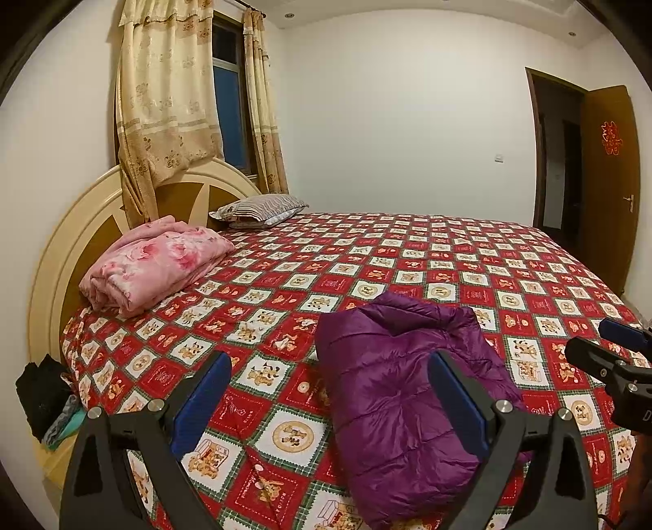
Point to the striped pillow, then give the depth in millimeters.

[261, 206], 1364 millimeters

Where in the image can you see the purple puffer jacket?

[403, 387]

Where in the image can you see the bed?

[448, 261]

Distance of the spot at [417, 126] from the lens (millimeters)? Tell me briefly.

Roughly 1847 millimeters.

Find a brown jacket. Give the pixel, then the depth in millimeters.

The camera can't see the brown jacket from here.

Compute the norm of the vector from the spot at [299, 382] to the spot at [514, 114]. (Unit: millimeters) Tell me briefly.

Roughly 2692 millimeters in a straight line.

